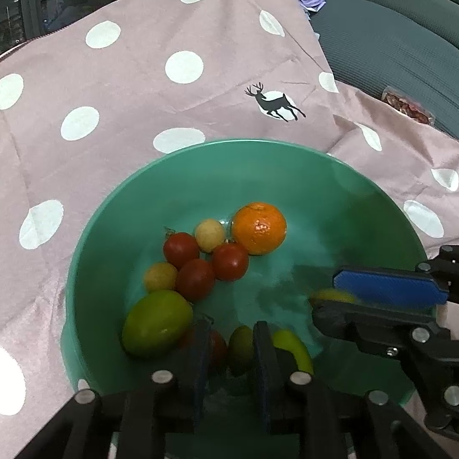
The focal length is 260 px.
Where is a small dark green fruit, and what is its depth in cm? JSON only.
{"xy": [240, 351], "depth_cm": 15.4}
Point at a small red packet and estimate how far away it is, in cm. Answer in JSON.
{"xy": [407, 108], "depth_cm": 35.4}
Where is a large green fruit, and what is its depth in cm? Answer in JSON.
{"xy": [156, 324], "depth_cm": 14.5}
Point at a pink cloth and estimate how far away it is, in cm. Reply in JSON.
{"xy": [66, 117], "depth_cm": 30.2}
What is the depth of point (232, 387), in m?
0.151
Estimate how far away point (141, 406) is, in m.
0.062
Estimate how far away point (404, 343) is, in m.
0.076
